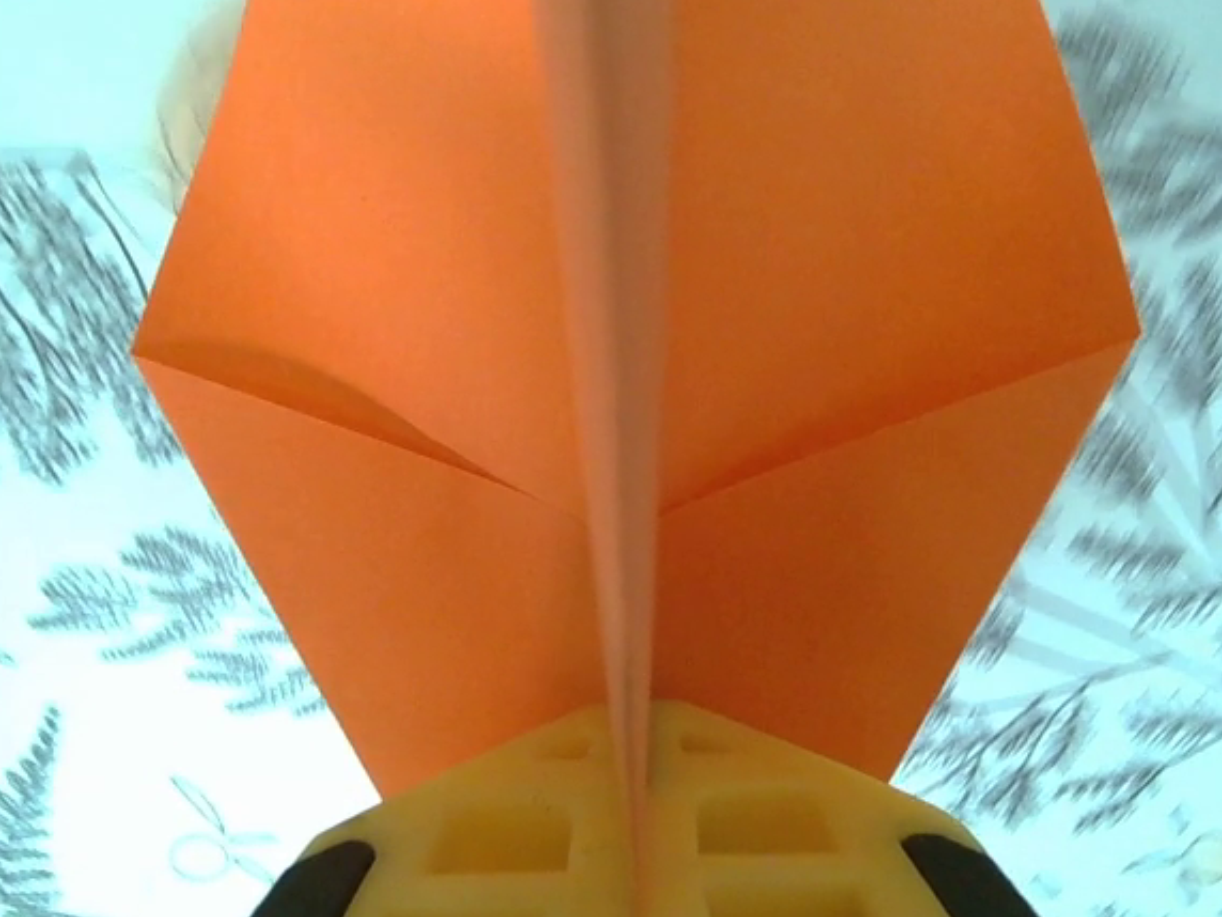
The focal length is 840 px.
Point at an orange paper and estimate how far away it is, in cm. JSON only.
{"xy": [639, 323], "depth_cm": 8.0}
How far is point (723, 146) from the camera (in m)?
0.078
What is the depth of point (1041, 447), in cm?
8.6
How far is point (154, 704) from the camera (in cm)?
12.0
